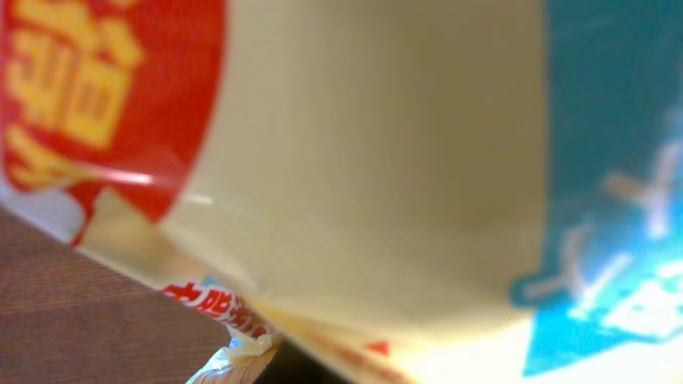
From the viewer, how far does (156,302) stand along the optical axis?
21.8 centimetres

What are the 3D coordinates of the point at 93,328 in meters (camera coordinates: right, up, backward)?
(-0.155, -0.087, -0.216)

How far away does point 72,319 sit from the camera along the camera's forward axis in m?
0.218

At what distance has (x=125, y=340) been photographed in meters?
0.214

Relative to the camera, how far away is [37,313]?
0.718 feet

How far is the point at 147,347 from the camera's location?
21.3cm

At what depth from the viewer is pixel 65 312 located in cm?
21.9

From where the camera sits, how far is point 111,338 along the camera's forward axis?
0.215m

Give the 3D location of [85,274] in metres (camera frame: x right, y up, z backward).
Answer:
(-0.165, -0.055, -0.223)

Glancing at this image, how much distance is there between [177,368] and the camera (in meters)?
0.211

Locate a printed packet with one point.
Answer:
[374, 192]
